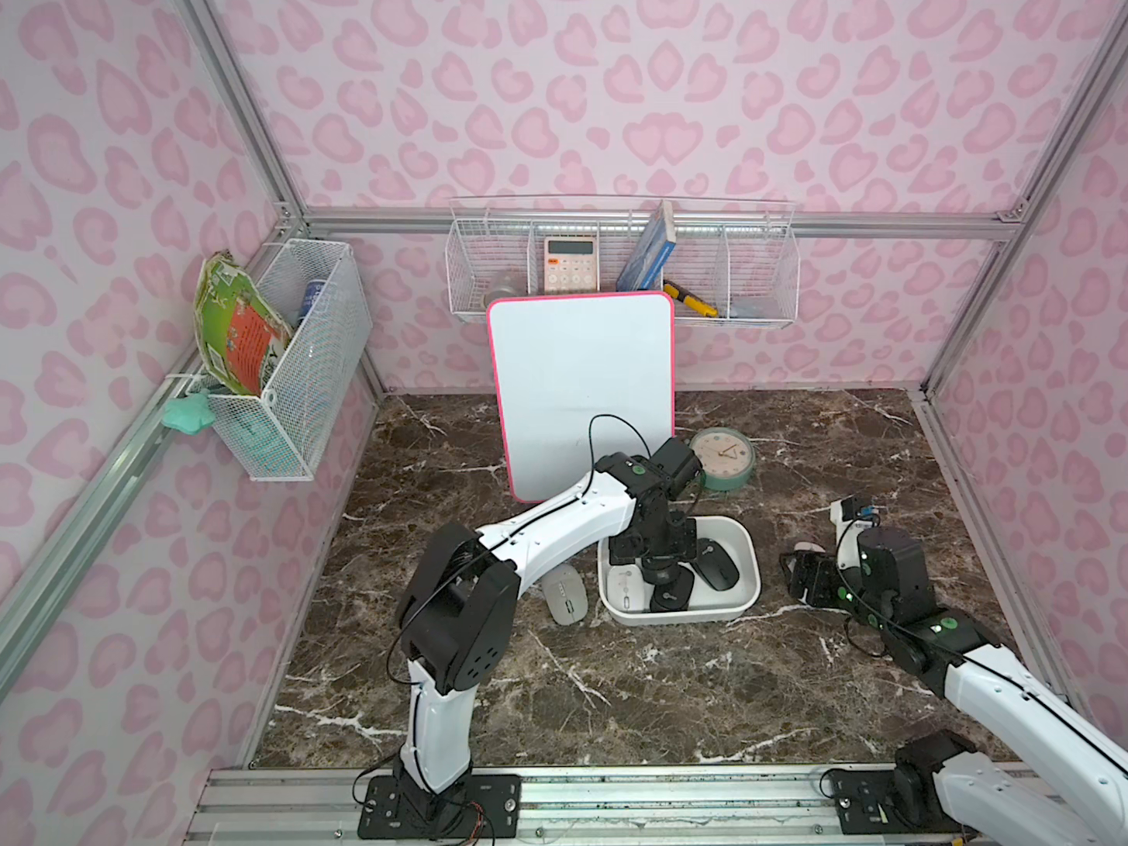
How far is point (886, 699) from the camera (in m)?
0.834
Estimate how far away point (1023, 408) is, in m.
1.011
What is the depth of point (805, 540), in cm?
100.5
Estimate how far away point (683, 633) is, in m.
0.898
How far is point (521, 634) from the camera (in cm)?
89.9
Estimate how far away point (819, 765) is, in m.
0.786
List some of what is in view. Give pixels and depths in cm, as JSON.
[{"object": "black mouse rounded", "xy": [713, 564], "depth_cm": 94.8}]
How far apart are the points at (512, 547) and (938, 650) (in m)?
0.428
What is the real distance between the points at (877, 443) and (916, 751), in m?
0.609
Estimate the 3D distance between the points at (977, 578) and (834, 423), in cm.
37.3
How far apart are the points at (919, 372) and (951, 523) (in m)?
0.377
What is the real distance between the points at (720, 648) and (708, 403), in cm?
51.2
